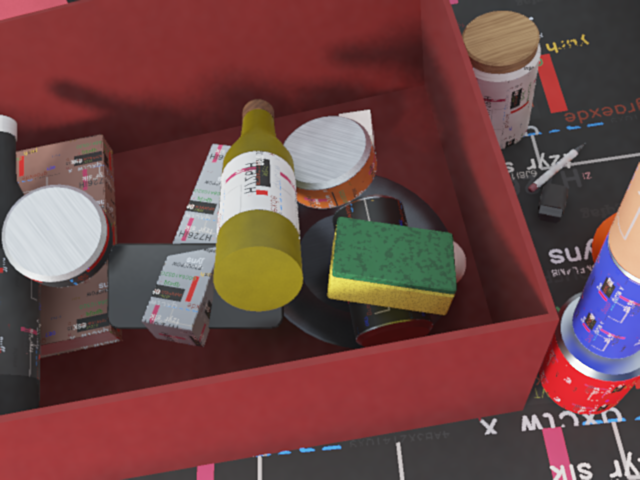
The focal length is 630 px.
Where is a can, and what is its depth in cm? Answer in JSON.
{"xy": [331, 161], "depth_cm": 54.3}
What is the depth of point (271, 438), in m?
0.54
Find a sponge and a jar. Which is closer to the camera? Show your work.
Sponge: pixel (392, 266), depth ≈ 45.3 cm
Jar: pixel (505, 69), depth ≈ 59.3 cm
Compare the depths: 45.3 < 59.3
Closer to the camera: sponge
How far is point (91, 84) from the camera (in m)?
0.69
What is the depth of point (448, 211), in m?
0.67
